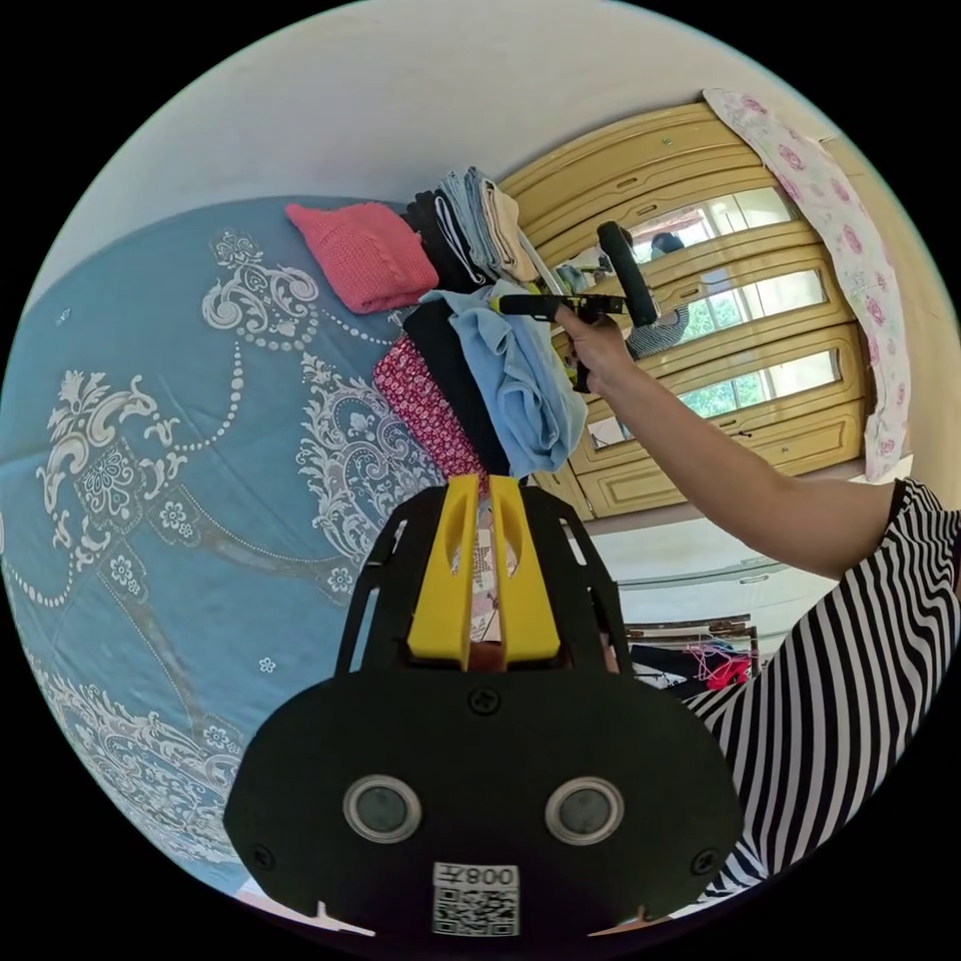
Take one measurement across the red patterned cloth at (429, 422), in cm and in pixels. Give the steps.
Actual size ≈ 9.2 cm
Edges: (411, 435), (451, 409)
Apparent size = √((451 − 411)² + (435 − 409)²) = 48 px
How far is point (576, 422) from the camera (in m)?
0.538
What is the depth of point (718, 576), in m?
1.500
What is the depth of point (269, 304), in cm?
35.3
